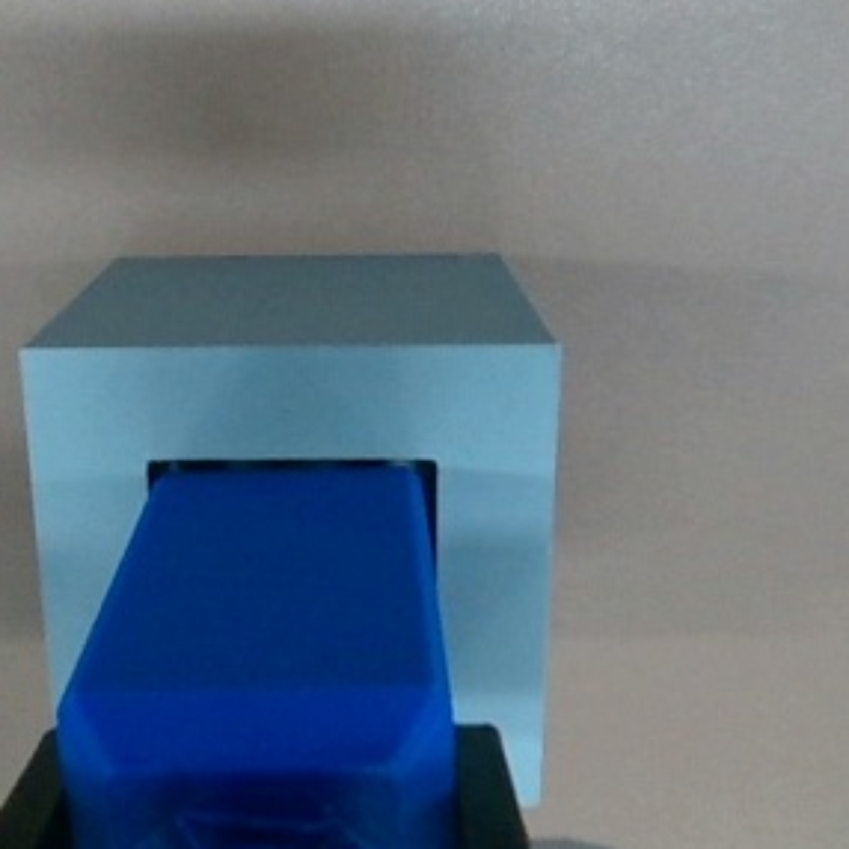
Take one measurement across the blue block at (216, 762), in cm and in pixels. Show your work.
Physical span ~ 4.4 cm
Endpoints: (63, 762), (452, 762)
Apparent span = 452 - 63 = 389 px
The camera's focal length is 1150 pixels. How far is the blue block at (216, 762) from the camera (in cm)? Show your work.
Distance from the camera = focal length * physical span / apparent span = 1150 * 4.4 / 389 = 13.0 cm
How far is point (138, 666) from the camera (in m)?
0.136
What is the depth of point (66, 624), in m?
0.206
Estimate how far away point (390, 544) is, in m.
0.168
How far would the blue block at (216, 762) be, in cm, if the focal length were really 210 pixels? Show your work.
Distance from the camera = focal length * physical span / apparent span = 210 * 4.4 / 389 = 2.4 cm
